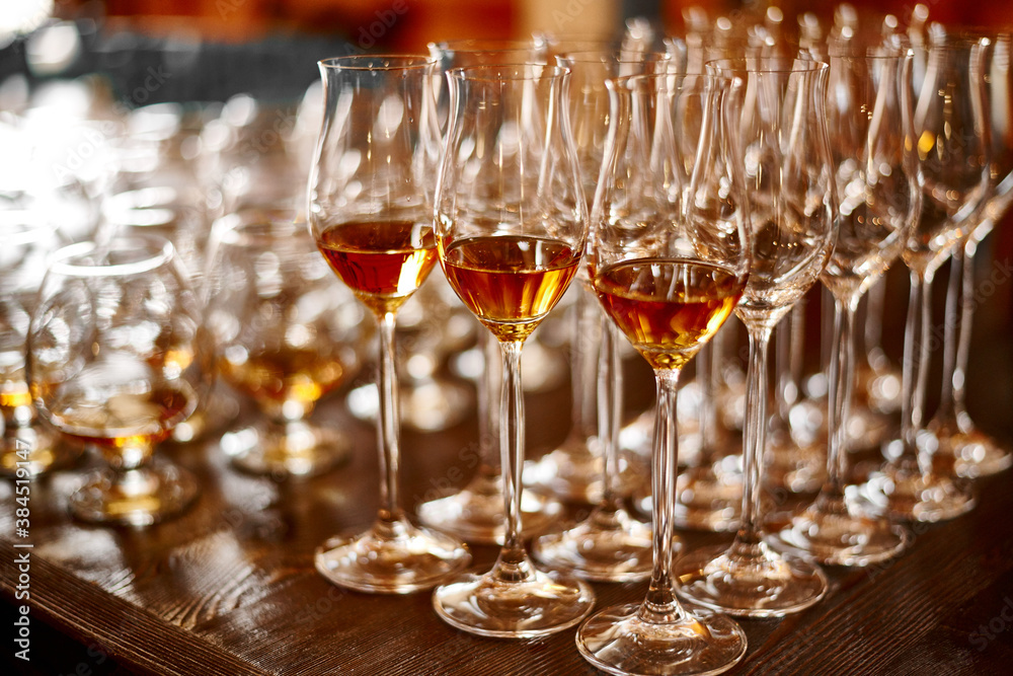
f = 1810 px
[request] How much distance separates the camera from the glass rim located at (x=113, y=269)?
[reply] 806mm
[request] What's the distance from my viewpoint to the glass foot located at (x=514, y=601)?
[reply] 706mm
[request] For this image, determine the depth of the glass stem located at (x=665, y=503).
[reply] 674mm
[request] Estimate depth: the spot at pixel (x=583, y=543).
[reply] 768mm
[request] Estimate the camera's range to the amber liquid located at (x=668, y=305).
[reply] 644mm
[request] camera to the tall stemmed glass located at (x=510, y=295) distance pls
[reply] 672mm
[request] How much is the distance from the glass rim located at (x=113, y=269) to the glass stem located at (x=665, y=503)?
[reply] 284mm
